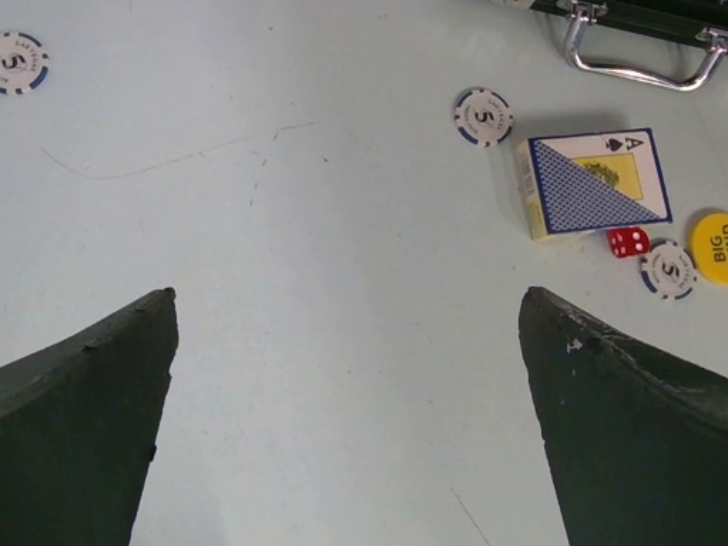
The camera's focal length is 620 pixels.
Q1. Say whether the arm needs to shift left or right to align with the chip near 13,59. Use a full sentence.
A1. To line up with the chip near 13,59, the gripper must shift left.

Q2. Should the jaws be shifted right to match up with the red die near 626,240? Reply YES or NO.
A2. YES

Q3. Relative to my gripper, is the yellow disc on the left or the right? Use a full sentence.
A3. The lateral correction needed for the yellow disc is to the right.

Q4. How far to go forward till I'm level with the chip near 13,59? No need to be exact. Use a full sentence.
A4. Counting only the direction the gripper points, the chip near 13,59 is ahead of the jaw tips by 23cm.

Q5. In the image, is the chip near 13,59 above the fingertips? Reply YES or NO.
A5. YES.

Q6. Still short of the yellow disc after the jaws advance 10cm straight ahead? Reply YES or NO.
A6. YES

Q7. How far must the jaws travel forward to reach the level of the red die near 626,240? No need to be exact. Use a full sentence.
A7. The fingertips would draw even with the red die near 626,240 after a forward move of 17cm.

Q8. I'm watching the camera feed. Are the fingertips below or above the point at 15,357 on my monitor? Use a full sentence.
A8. In the photo, the fingertips are above the point at 15,357.

